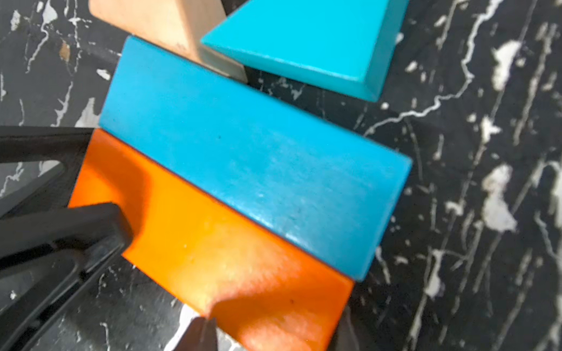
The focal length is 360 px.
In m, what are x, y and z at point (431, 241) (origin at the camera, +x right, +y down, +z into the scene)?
(0.038, 0.015, 0.095)

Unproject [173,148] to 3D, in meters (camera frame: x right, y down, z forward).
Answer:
(-0.027, -0.007, 0.091)

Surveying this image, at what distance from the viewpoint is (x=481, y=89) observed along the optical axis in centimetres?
8.9

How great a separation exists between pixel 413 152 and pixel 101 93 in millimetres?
111

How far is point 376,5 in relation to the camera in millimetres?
69

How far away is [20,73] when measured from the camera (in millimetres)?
147

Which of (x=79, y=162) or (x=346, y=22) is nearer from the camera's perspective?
(x=346, y=22)

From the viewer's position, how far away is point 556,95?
8.4 centimetres

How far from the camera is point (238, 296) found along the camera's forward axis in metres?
0.087

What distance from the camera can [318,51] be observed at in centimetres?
7.3

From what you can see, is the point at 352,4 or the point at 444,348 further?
the point at 444,348

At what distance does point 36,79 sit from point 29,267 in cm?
9.9

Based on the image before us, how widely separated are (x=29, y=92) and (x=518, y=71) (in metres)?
0.172

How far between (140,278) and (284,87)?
7.8 cm

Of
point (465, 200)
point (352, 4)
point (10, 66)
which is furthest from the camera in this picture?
point (10, 66)

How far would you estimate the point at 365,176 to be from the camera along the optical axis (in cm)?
7.5

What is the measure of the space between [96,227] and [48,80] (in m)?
0.091

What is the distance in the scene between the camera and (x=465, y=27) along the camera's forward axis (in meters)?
0.089

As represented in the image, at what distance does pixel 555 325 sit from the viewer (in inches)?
3.44

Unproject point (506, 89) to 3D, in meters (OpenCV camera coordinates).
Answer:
(0.055, -0.020, 0.087)

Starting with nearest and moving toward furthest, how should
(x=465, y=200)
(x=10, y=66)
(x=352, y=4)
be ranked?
(x=352, y=4) → (x=465, y=200) → (x=10, y=66)

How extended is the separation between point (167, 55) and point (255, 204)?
0.042 metres
